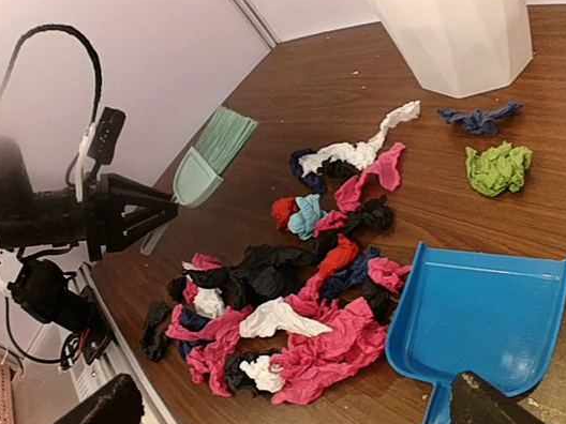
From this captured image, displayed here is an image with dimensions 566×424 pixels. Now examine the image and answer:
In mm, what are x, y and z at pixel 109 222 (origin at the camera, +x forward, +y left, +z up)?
(341, 176, -11)

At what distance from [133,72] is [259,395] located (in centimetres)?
69.4

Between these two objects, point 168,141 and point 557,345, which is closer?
point 557,345

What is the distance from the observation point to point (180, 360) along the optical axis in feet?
1.236

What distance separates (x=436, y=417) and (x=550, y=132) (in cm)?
27.3

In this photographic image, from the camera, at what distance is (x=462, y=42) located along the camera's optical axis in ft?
1.013

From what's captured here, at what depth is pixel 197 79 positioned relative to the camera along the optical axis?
0.810 metres

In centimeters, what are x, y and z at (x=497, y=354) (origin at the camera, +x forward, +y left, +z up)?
(20.5, -14.6, -9.8)

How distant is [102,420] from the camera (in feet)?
0.233

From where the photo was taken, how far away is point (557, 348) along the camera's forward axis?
18.1cm

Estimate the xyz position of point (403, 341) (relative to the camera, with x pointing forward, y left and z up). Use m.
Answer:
(0.249, -0.089, -0.096)

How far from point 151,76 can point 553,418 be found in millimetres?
857

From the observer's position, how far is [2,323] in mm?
599

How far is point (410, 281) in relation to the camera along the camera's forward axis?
0.265m

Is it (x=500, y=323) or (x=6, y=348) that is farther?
(x=6, y=348)

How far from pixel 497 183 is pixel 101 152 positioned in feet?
1.198

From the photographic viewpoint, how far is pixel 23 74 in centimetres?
55.9

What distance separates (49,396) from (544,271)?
2.324 ft

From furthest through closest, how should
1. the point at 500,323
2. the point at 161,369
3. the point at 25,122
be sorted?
the point at 25,122 > the point at 161,369 > the point at 500,323

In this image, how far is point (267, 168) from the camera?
1.683 ft

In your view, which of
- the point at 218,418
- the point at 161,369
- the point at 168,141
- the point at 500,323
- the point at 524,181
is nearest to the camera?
the point at 500,323

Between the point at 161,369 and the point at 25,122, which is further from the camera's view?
the point at 25,122

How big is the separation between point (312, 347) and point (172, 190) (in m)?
0.485
